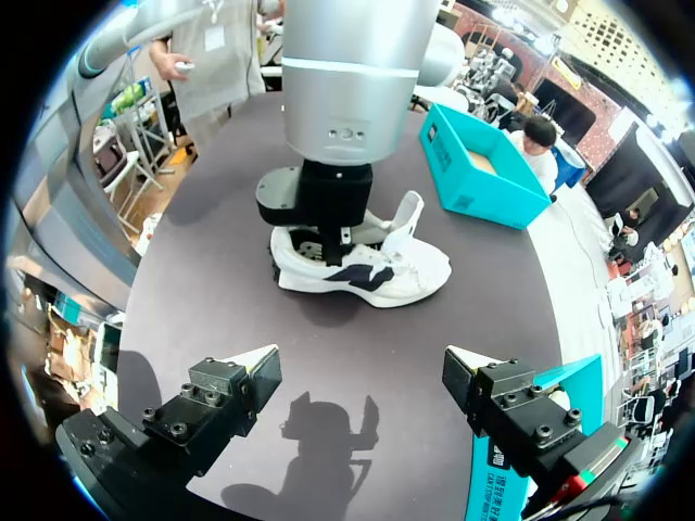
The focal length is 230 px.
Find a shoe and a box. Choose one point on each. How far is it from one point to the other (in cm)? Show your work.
Shoe: at (396, 274), depth: about 33.1 cm
Box: at (495, 187), depth: about 42.7 cm
Offset in the image plane: about 31.1 cm
Depth offset = 42.7 - 33.1 = 9.6 cm
Total distance = sqrt(offset in the image plane^2 + depth offset^2) = sqrt(31.1^2 + 9.6^2) = 32.5 cm
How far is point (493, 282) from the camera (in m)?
0.443
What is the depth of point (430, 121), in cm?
57.9
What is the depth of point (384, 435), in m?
0.269
